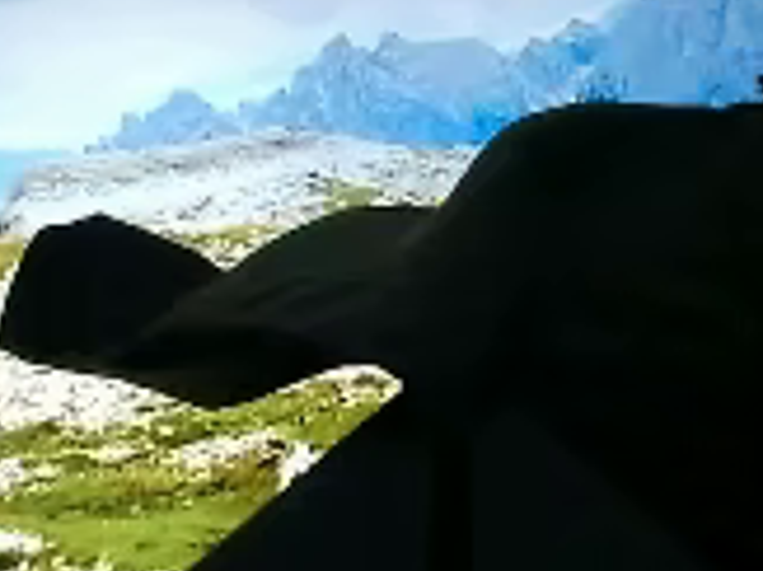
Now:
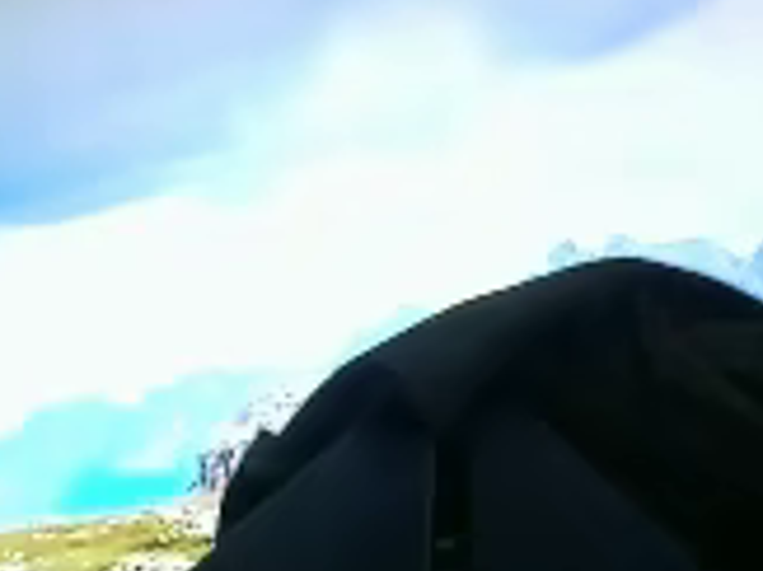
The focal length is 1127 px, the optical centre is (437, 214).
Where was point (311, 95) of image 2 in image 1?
out of view
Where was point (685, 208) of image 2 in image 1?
[458, 10]
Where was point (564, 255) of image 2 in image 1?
[340, 50]
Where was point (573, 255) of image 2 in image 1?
[349, 50]
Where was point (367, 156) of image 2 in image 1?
out of view
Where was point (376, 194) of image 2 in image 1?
out of view
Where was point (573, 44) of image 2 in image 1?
out of view
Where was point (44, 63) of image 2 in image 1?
out of view
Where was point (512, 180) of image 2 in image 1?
out of view
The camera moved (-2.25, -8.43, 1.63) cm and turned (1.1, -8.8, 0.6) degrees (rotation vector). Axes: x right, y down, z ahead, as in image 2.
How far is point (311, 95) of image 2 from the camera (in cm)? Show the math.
Match in image 1: out of view, so can't triangulate
Depth: about 54.3 cm
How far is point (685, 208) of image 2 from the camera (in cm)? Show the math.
Match in image 1: (458, 10)
Lens distortion: small
With the camera's turn undone = (458, 10) rotated by (-1.1, 8.8, -0.6) degrees = (631, 28)
Shift in y = 28 - 208 = -180 px
Pixels from centre = 28 - 214 = -186 px
Depth = (focal length * move down - pixels from centre * move ahead) / shift = (1127 * (-8.43) - (-186) * 1.63) / (-180) = (-9500.61 - (-303.18)) / (-180) = -9197.43 / (-180) = 51.1 cm
